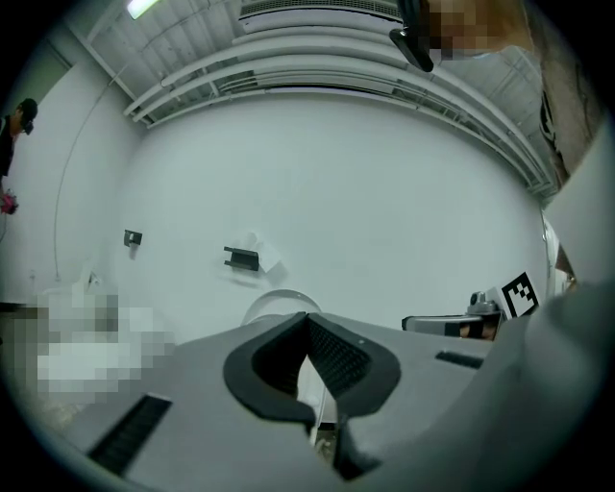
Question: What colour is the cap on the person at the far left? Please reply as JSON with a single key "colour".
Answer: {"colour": "black"}

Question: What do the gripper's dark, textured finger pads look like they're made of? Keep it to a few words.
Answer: Black rubber or soft plastic

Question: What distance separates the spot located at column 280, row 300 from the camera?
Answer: 56.2 cm

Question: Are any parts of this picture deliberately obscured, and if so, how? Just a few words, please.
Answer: Yes, some patches are pixelated.

